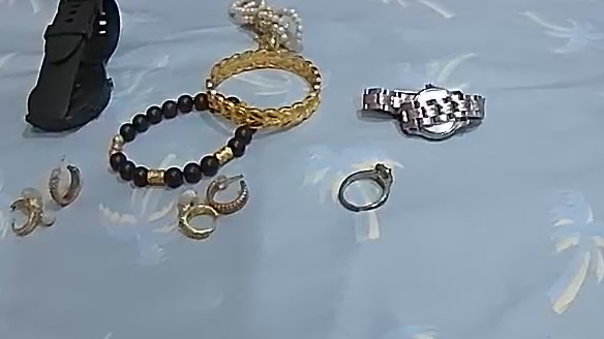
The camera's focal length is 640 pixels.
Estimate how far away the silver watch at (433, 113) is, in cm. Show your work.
True span: about 5.7 cm
Endpoints: (362, 101), (482, 122)
Span in pixels = sqrt((482 - 362)^2 + (122 - 101)^2) = 122 px
Depth = focal length * true span / span in pixels = 640 * 5.7 / 122 = 29.9 cm
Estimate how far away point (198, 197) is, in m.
0.27
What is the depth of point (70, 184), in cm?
27.3
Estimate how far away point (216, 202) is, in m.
0.27
